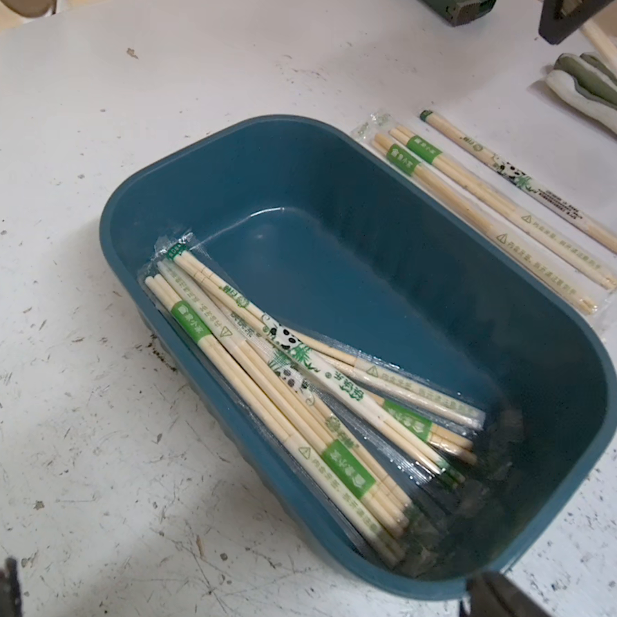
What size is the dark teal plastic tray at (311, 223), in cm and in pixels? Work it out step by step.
Physical size ≈ 24.7 cm
Opposite edges: (217, 133), (532, 542)
Size in the image = sqrt((532 - 217)^2 + (542 - 133)^2) = 516 px
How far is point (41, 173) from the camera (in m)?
0.352
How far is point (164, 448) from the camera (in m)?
0.245
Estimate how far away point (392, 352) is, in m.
0.277
